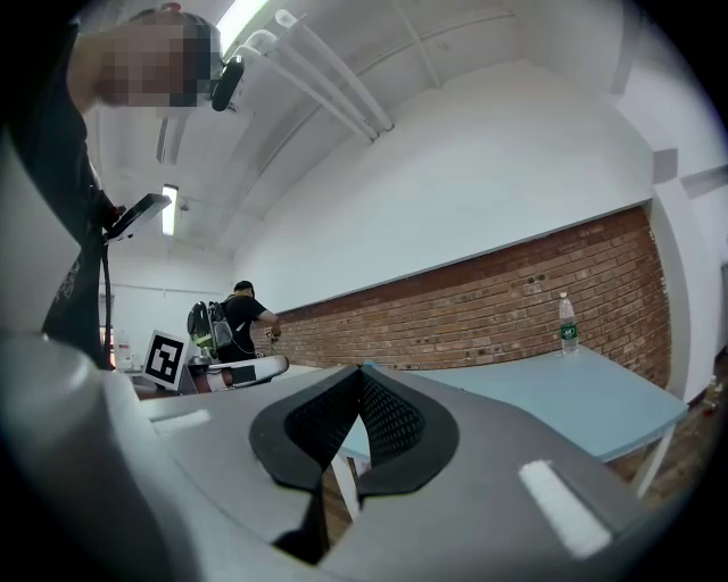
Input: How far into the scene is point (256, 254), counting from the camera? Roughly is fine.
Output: 252 cm
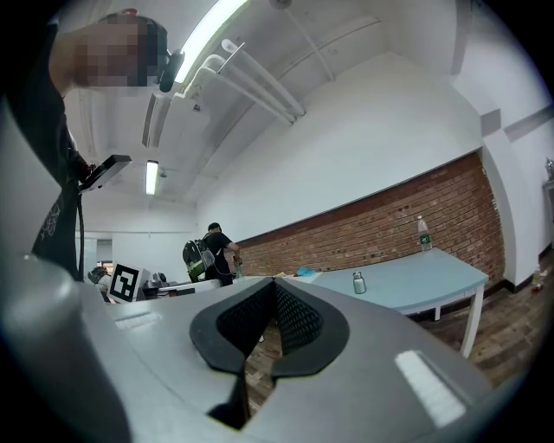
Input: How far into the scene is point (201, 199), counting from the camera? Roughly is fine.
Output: 355 cm
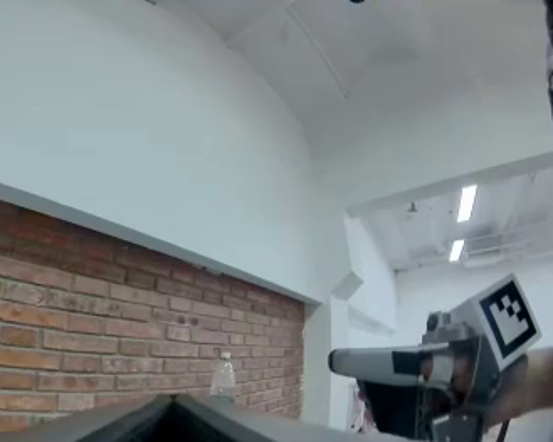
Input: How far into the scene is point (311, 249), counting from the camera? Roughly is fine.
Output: 172 cm
